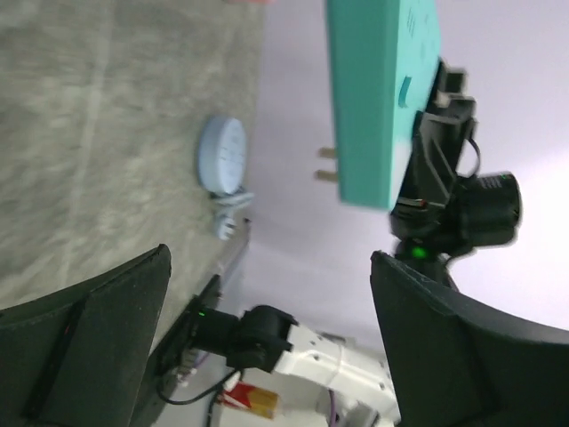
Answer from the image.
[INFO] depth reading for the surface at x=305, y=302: 84 cm
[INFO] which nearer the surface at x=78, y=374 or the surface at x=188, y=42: The surface at x=78, y=374
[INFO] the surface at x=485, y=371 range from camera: 6 cm
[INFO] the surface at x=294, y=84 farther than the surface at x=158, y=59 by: 32 cm
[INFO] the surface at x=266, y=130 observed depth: 68 cm
